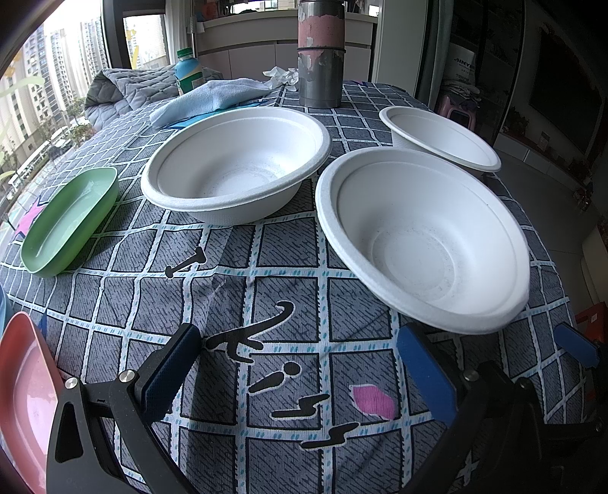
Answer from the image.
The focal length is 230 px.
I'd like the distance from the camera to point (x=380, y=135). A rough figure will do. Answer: I'd estimate 219mm.
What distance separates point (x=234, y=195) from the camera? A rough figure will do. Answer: I'd estimate 105mm.
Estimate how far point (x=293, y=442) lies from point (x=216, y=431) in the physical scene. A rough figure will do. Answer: Just about 32mm.
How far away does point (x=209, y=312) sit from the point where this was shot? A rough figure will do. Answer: Somewhere near 105mm.
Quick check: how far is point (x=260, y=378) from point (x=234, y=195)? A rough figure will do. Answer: About 83mm apart.
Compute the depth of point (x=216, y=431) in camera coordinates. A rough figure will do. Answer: About 75mm from the camera.
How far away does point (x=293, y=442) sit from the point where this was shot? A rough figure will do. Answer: That's 73mm.
